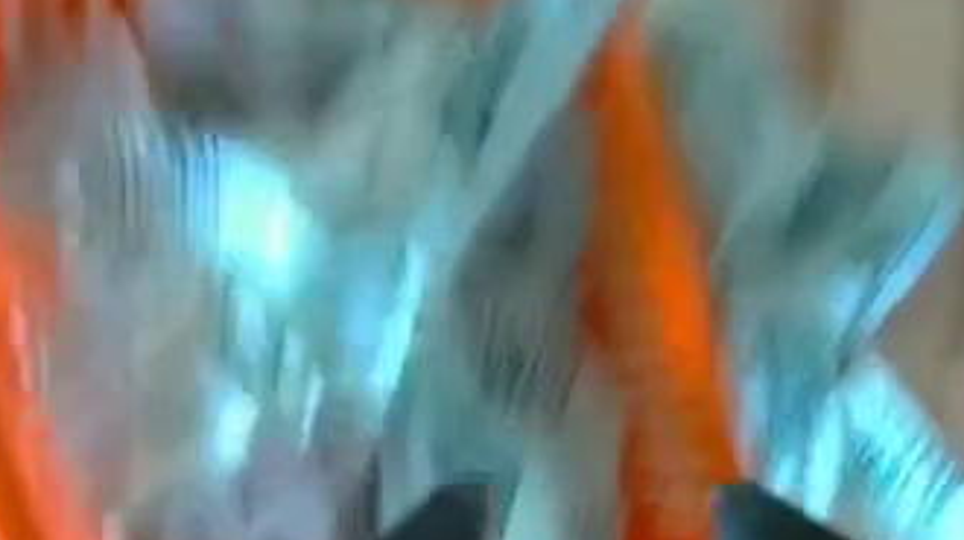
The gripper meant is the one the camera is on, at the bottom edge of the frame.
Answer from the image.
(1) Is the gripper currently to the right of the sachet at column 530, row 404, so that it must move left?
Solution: Yes.
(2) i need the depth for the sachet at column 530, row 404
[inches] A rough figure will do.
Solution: Approx. 6 inches.
